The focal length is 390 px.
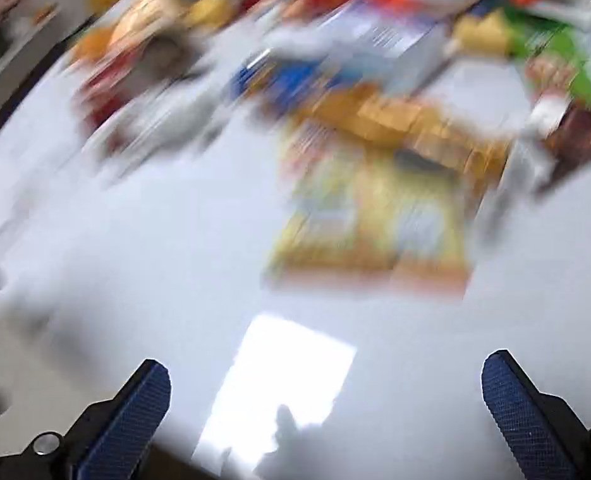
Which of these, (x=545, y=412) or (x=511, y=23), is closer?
(x=545, y=412)

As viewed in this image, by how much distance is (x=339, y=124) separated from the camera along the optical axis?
0.649 feet

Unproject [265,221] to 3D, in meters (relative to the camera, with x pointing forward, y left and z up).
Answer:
(0.214, 0.017, 0.010)

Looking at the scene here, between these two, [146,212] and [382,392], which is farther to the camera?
[146,212]

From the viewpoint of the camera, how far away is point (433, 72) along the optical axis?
0.796 feet

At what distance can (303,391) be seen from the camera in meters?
0.17

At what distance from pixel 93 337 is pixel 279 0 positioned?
10.98 inches

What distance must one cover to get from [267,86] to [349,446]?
0.20m

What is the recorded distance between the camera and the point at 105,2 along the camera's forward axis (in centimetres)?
211.6

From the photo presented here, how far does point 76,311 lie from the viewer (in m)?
0.22

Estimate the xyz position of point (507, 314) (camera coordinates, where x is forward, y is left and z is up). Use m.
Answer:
(0.158, -0.098, -0.034)

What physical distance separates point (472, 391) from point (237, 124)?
216 millimetres

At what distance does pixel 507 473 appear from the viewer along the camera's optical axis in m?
0.12

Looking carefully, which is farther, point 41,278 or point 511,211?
point 41,278

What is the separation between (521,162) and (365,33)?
5.15 inches

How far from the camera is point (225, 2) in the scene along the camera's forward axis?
321mm

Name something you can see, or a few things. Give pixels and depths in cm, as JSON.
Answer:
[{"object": "flat yellow packet", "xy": [372, 220], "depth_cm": 18.8}]

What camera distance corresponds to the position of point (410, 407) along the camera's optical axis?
0.15 m
